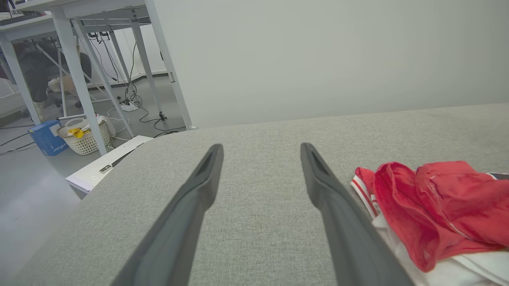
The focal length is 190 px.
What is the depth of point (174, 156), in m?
0.363
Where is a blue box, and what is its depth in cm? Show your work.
Position in the image: (50, 142)
Edges: (42, 123), (57, 153)
Span in the image = √((57 − 42)² + (153 − 123)²) = 34 px
True span ≈ 21.3 cm
Depth = focal length × true span ÷ span in the image = 190 × 21.3 ÷ 34 = 119.0 cm
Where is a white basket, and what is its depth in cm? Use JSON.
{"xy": [84, 145], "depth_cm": 109.4}
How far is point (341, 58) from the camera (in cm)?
52.0
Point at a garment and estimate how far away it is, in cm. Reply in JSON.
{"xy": [442, 203], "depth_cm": 16.2}
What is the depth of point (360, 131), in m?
0.345
